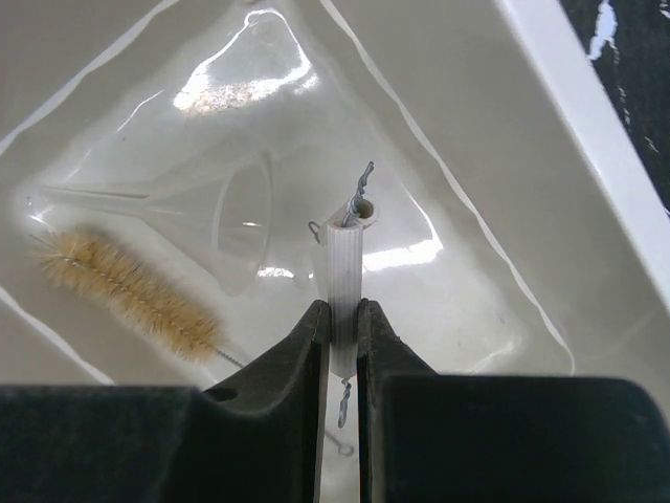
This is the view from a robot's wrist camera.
[request] I want to know how far the spot at pixel (x=497, y=53) is from the camera. Report lengths in centimeters. Digits only.
[reply] 10.1
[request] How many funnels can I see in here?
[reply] There is one funnel.
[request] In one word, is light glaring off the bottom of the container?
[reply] Yes
[request] Which has the larger distance to the camera, the white rectangular plastic tub near (x=594, y=177) or the tan bristle brush near (x=127, y=293)?
[reply] tan bristle brush
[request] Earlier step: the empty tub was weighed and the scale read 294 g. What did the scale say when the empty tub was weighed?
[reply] The scale read 294 g.
[request] What is the distance between the camera and the spot at pixel (x=210, y=152)? Report lengths in centimeters. Digits only.
[reply] 22.4
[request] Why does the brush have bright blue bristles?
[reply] They're tan, not blue.
